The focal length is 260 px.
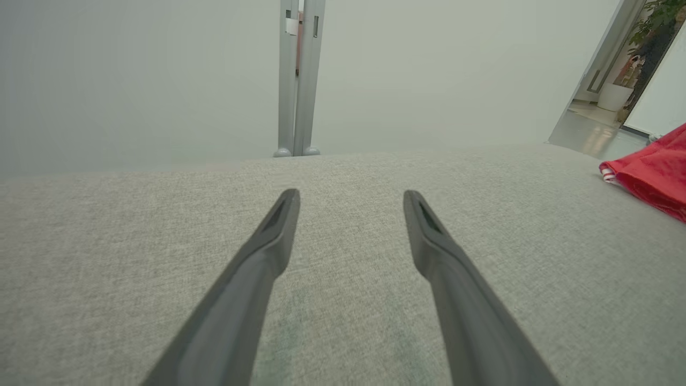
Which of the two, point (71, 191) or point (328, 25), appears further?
point (328, 25)

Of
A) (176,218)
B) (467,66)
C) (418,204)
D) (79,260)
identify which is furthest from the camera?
(467,66)

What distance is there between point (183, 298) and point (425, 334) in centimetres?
11.3

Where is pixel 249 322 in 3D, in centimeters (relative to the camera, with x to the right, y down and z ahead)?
(-2.3, 3.4, 6.3)

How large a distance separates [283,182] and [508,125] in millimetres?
883

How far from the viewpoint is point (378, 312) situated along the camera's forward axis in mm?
125

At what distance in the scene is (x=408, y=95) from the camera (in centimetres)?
63.1

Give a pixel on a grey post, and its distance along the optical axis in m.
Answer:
[297,80], 0.514 m

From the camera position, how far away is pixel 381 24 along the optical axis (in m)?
0.518

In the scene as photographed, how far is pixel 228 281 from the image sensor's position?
0.212 feet

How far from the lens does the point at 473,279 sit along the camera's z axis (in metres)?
0.066

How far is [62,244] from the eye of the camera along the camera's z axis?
13.2cm

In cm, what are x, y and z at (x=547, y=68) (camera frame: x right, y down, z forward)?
(62.8, -35.8, 78.3)

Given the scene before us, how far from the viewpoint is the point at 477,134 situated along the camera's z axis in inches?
31.89

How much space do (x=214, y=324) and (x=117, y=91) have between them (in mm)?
514

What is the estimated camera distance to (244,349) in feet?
0.198

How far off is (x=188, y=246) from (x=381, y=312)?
109 millimetres

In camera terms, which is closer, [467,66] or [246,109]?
[246,109]
